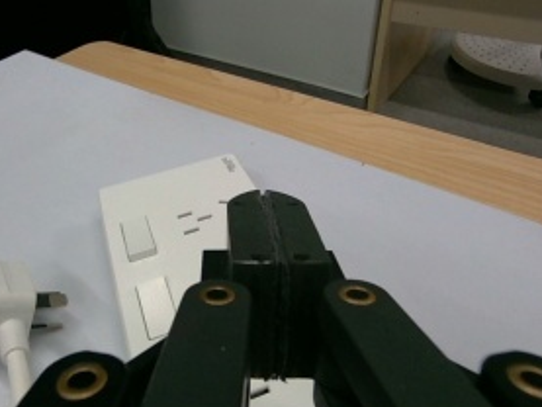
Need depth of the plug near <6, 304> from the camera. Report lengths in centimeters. 16.8 cm
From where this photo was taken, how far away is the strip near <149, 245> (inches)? 8.0 in
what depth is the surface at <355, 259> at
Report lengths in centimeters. 23.2 cm
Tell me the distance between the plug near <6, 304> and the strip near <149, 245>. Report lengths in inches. 2.6 in
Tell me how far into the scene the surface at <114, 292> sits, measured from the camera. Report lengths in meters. 0.215 m
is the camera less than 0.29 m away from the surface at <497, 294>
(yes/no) yes
